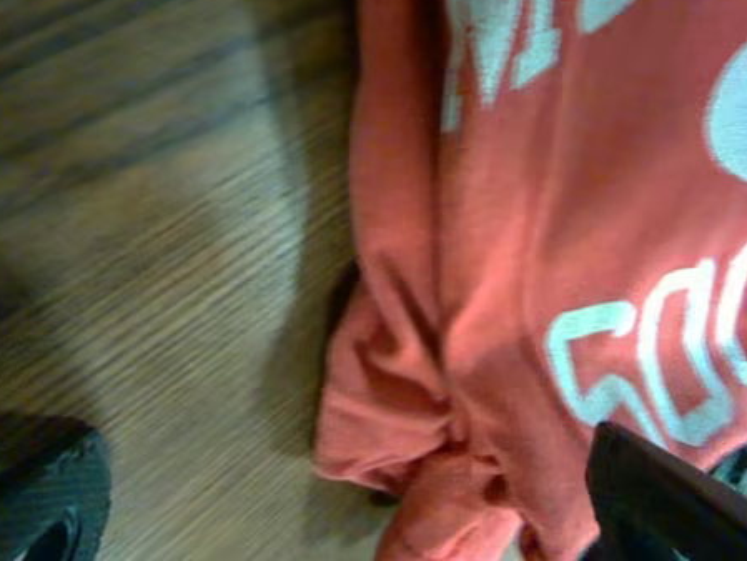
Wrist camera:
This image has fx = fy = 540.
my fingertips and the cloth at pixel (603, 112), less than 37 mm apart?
Nope.
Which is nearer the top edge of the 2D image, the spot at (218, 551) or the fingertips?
The fingertips.
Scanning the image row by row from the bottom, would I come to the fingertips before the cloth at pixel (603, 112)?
Yep.
